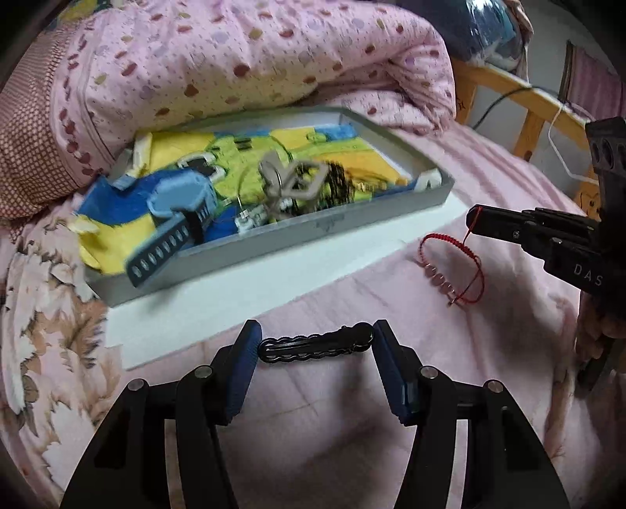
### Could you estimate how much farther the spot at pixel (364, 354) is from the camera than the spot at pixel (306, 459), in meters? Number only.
0.042

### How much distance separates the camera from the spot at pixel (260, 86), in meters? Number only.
0.242

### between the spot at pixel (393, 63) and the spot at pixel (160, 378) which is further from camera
spot at pixel (393, 63)

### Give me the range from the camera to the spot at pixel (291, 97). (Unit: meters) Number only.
0.295

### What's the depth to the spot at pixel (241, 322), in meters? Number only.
0.139

